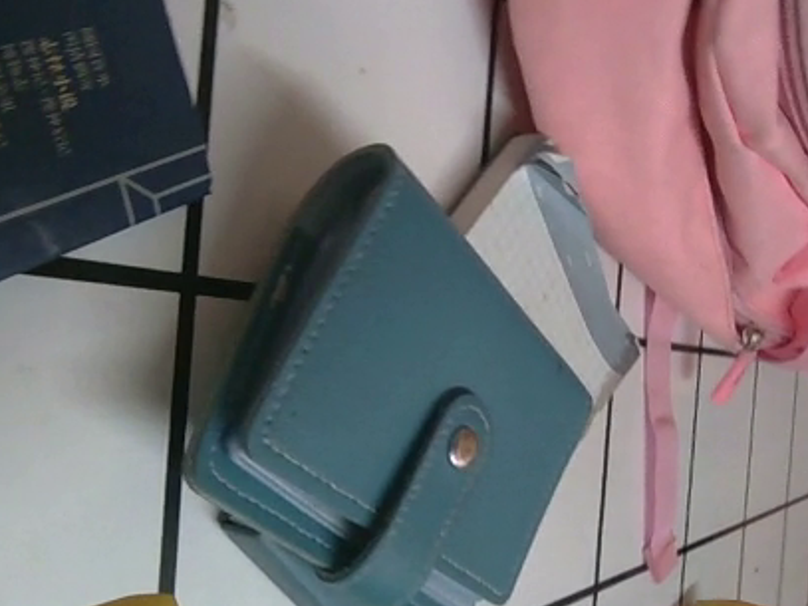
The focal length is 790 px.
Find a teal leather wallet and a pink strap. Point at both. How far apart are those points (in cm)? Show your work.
Teal leather wallet: pixel (394, 430), depth ≈ 16.3 cm
Pink strap: pixel (658, 360), depth ≈ 34.6 cm
Difference across the image ≈ 11.0 cm
Depth difference = 34.6 − 16.3 = 18.3 cm
Straight-line distance = √(difference across the image² + depth difference²) = √(11.0² + 18.3²) = 21.4 cm
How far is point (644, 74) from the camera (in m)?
0.218
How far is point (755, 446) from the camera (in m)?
0.476
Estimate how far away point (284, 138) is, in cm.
17.4
